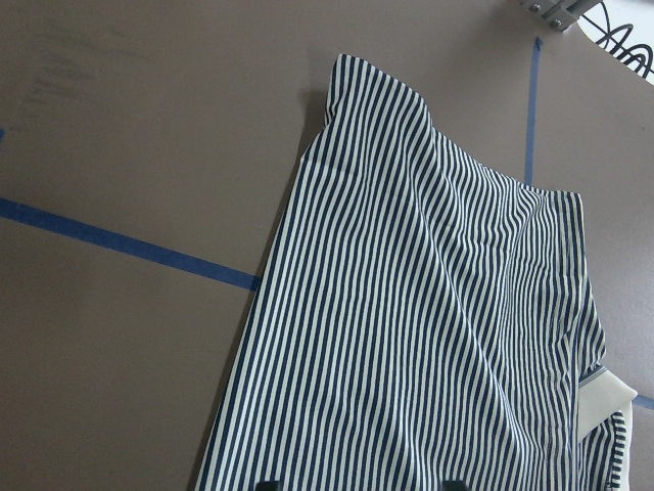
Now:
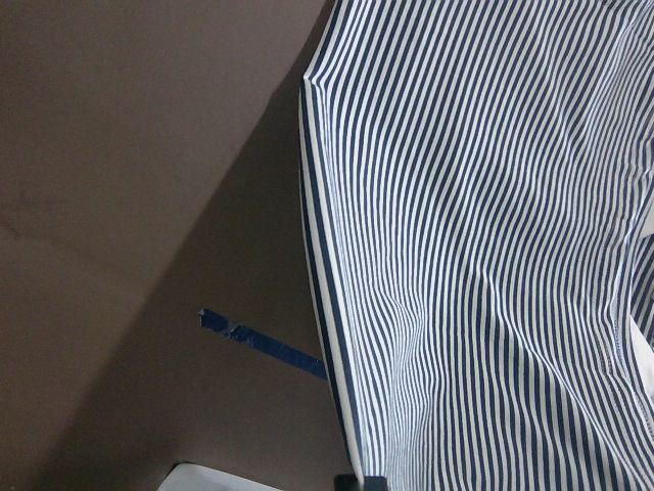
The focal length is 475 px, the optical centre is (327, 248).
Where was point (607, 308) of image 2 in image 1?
out of view
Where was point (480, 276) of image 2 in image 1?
out of view
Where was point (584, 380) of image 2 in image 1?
out of view
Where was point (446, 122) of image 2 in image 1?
out of view
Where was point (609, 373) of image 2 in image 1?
out of view
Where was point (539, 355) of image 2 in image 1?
out of view
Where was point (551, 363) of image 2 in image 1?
out of view
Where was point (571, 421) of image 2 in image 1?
out of view
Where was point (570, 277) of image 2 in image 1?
out of view
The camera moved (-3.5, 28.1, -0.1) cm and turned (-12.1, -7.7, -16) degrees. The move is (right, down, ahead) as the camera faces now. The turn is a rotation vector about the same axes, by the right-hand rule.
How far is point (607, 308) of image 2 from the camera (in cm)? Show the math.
In image 1: out of view, so can't triangulate
Estimated depth ≈ 40.2 cm
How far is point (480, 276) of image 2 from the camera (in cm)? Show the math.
In image 1: out of view, so can't triangulate
Estimated depth ≈ 35.1 cm
